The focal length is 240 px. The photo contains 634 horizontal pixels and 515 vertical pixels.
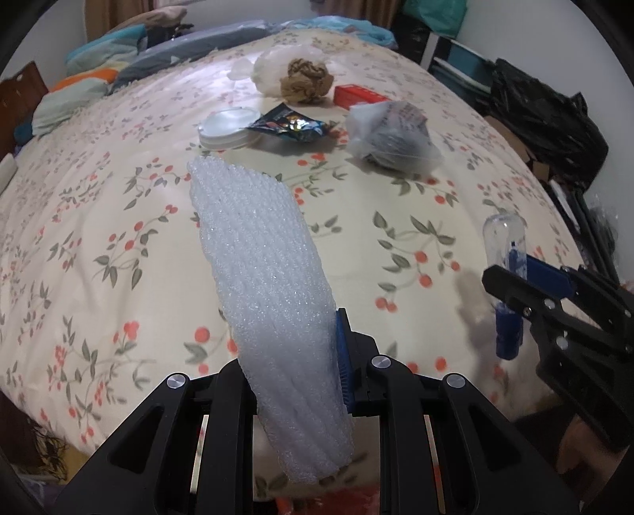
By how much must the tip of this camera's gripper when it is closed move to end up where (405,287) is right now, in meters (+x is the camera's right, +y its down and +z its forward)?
(0.068, -0.013, 0.043)

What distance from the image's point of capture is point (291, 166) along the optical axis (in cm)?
23.7

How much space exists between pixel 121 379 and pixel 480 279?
305 millimetres

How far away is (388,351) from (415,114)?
229mm

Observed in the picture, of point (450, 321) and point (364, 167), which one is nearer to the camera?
point (450, 321)

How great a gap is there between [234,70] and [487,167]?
0.411 metres

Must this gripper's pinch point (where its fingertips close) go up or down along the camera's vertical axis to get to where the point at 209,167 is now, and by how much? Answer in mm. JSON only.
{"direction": "up", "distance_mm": 74}

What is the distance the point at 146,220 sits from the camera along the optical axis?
195 mm

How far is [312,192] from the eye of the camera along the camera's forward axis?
0.218 m

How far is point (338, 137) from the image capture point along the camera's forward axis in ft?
0.887

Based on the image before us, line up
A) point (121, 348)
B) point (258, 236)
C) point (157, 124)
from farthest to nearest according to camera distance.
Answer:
point (157, 124)
point (121, 348)
point (258, 236)

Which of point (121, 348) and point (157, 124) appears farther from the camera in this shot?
point (157, 124)

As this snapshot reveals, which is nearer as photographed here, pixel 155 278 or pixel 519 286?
pixel 519 286

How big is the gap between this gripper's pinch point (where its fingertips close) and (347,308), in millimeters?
40

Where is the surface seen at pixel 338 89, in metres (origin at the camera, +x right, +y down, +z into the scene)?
(0.035, -0.251, 0.300)

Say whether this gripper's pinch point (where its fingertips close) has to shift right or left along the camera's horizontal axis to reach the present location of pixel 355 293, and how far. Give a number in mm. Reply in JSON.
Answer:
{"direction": "right", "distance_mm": 29}

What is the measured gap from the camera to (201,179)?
8.8cm

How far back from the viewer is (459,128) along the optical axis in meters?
0.332

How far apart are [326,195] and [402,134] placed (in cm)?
10.2

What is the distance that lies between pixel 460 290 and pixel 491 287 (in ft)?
0.199

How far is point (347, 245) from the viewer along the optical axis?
19.0 cm

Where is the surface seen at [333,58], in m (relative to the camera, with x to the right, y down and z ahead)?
(0.052, -0.546, 0.499)

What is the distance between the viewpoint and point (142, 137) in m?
0.283

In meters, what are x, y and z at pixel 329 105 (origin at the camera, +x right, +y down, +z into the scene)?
(0.023, -0.230, 0.316)

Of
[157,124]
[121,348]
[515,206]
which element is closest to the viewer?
[121,348]

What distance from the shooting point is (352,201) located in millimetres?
215

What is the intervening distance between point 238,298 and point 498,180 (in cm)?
36.5
